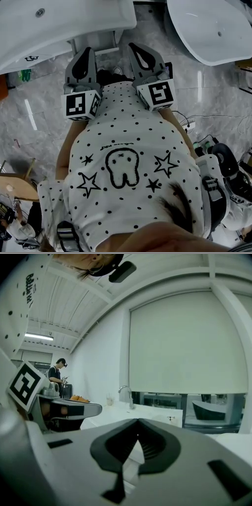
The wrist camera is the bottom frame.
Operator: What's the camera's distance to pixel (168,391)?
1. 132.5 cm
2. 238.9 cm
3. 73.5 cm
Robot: 3
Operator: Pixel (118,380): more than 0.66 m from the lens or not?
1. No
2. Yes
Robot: 2
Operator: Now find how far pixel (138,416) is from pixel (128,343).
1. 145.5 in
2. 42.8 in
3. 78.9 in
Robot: 2
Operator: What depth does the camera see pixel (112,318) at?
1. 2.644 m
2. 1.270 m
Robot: 2
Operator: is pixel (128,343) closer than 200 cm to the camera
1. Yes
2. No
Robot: 1
